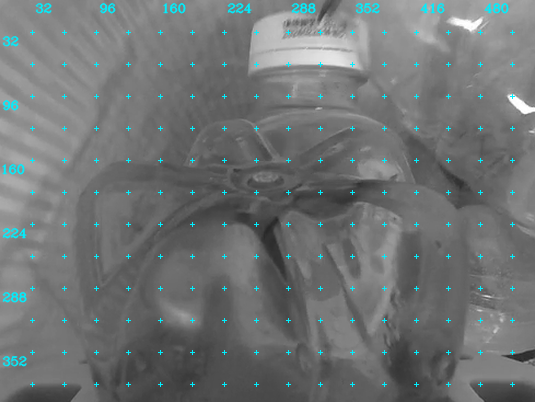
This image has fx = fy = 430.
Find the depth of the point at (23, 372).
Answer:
74 millimetres
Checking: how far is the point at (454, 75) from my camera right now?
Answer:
149 millimetres
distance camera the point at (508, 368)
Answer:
73 millimetres
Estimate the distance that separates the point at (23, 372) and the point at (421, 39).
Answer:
153 millimetres
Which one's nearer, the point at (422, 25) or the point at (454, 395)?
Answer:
the point at (454, 395)
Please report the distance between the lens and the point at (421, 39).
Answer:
153 millimetres
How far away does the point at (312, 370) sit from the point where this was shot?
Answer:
59 millimetres
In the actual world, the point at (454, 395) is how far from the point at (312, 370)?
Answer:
24 millimetres
